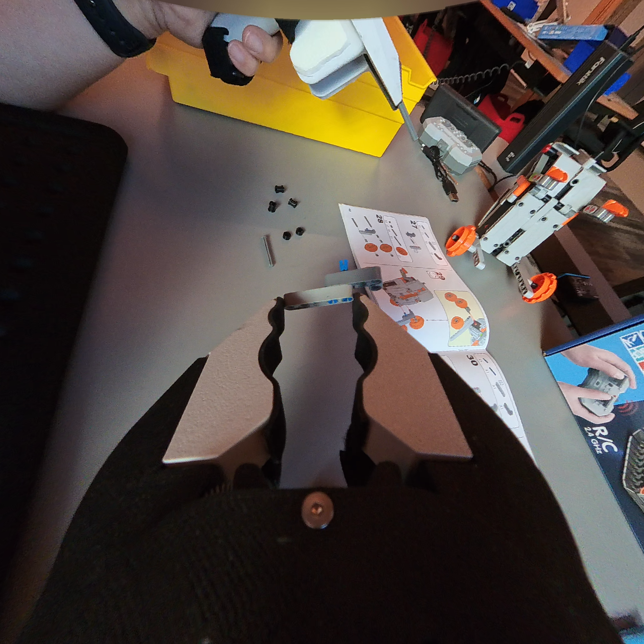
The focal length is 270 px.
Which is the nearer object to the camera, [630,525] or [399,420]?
[399,420]

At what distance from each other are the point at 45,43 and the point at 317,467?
342mm

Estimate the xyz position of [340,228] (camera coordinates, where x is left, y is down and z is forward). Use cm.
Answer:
(-2.0, -10.0, 29.1)

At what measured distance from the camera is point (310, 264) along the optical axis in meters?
0.254

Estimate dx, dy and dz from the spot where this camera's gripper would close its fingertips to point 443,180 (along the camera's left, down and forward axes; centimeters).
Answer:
(-18.6, -20.2, 25.9)

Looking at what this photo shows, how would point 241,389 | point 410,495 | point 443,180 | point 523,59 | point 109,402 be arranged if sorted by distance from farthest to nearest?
1. point 523,59
2. point 443,180
3. point 109,402
4. point 241,389
5. point 410,495

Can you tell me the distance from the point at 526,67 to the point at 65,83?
8.010 ft

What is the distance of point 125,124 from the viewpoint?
259mm

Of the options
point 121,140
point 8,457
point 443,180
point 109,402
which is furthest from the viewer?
point 443,180

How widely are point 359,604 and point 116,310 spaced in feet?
0.677

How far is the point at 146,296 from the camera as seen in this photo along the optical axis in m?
0.191

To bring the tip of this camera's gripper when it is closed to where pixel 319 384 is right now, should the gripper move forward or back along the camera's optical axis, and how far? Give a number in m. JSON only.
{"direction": "forward", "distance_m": 0.050}

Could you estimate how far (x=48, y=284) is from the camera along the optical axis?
15.6 cm

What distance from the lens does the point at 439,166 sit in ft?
1.376

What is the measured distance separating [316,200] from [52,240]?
0.226 m

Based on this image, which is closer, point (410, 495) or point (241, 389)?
point (410, 495)

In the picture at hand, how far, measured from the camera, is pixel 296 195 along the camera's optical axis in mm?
294

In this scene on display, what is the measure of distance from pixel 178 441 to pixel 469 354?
0.267m

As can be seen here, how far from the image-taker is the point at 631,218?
119.06 inches

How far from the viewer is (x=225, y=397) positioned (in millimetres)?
78

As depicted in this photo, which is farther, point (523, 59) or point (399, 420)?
point (523, 59)

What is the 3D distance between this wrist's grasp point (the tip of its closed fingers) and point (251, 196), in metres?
0.176

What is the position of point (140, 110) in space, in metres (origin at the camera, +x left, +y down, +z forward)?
(0.185, -0.215, 0.275)

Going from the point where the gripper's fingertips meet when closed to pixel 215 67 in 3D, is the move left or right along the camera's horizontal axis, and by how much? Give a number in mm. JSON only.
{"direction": "left", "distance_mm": 82}

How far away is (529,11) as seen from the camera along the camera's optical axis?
1.835 meters

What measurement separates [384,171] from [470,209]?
145 millimetres

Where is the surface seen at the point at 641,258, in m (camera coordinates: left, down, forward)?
(-3.029, -0.600, 2.564)
